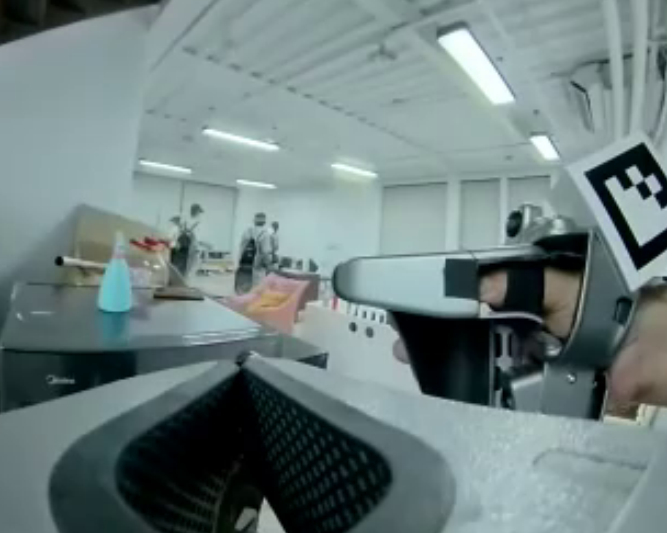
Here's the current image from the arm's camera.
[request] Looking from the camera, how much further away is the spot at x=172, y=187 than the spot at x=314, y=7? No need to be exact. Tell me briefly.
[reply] About 306 centimeters.
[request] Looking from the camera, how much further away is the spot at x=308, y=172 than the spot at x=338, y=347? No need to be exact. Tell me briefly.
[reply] About 170 centimeters.
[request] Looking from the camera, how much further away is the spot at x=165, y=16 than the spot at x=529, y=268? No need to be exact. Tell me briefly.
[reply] About 131 centimeters.
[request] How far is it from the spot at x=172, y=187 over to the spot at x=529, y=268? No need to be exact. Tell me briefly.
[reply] Roughly 563 centimeters in a straight line.
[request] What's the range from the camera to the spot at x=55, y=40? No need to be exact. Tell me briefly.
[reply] About 113 centimeters.
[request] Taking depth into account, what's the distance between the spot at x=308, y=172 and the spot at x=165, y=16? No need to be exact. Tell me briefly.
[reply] Around 379 centimeters.
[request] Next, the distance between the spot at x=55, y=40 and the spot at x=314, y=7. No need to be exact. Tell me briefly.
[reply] My estimate is 173 centimeters.
